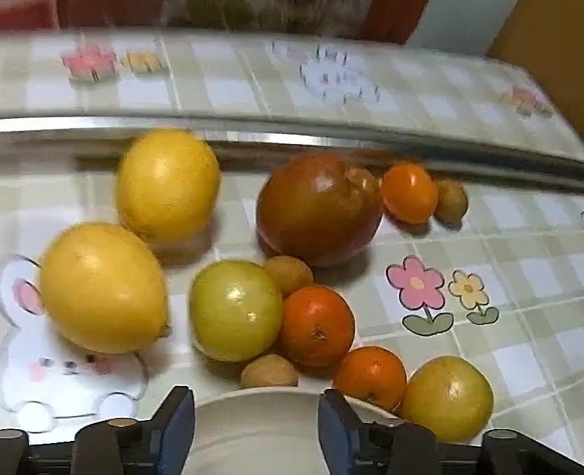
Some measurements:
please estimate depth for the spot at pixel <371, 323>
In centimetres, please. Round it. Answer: 29 cm
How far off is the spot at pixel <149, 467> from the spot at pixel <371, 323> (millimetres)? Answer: 211 mm
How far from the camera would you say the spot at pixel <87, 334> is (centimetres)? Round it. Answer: 20 cm
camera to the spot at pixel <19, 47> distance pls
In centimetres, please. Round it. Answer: 35 cm
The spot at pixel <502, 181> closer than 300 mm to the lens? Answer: nope
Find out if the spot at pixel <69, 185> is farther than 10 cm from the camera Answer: yep
